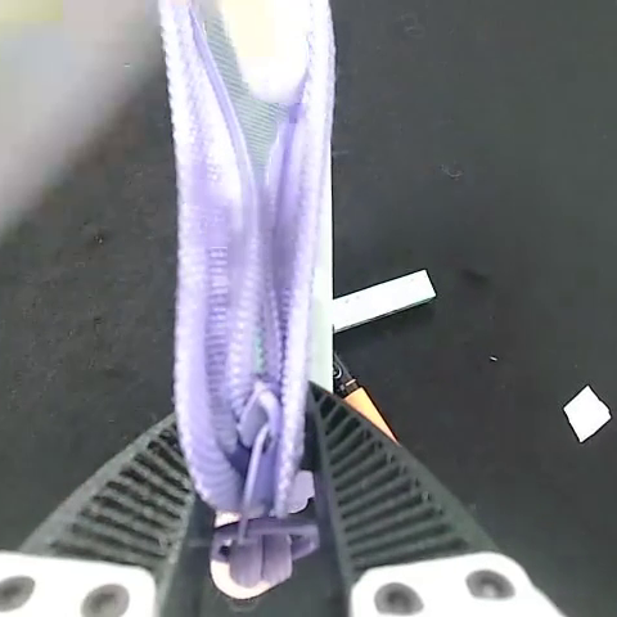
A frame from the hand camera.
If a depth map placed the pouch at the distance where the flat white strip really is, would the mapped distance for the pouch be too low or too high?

Too high

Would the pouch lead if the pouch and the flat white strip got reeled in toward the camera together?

Yes

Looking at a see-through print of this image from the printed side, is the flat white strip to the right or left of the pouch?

Right

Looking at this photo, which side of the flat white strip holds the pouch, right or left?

Left

